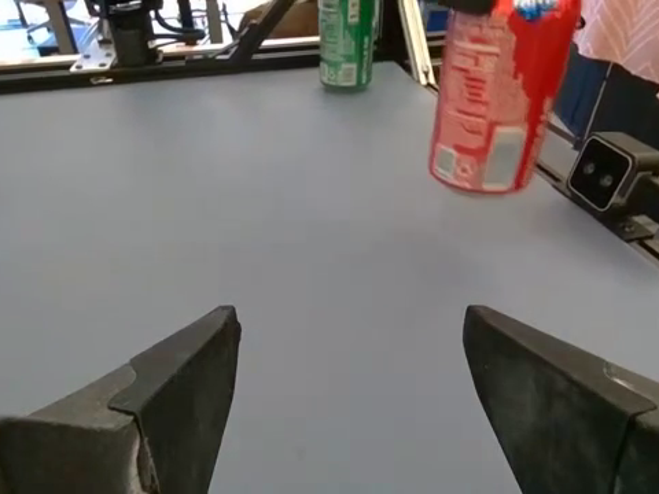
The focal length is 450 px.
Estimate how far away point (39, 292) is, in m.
0.276
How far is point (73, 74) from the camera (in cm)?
58.6
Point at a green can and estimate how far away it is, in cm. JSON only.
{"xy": [350, 41], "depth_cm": 51.2}
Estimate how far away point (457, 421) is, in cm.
20.5
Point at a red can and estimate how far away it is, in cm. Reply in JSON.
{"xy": [505, 54], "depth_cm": 23.4}
